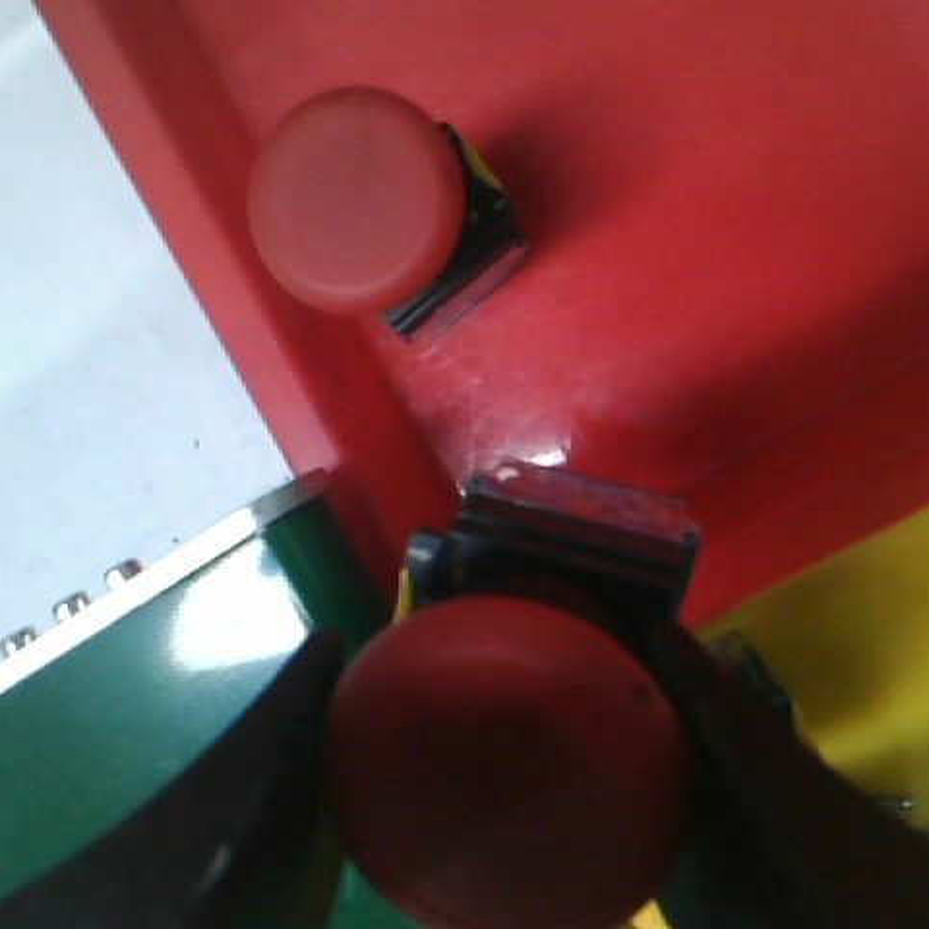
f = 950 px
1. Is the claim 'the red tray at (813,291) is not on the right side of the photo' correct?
No.
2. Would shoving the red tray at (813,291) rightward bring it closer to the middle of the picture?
No.
